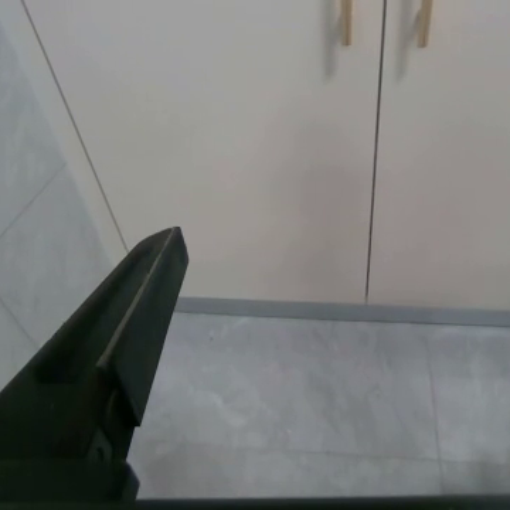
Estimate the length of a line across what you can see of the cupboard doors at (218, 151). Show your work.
Real span ~ 37.7 cm
Opposite edges: (88, 151), (373, 151)
Span in pixels = 373 - 88 = 285 px
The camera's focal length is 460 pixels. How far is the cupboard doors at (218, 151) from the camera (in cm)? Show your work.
Depth = focal length * real span / span in pixels = 460 * 37.7 / 285 = 60.8 cm
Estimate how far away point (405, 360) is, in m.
0.852
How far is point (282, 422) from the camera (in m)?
0.781
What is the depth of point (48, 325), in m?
0.605
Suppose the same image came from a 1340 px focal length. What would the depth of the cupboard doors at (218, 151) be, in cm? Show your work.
Depth = focal length * real span / span in pixels = 1340 * 37.7 / 285 = 177.3 cm
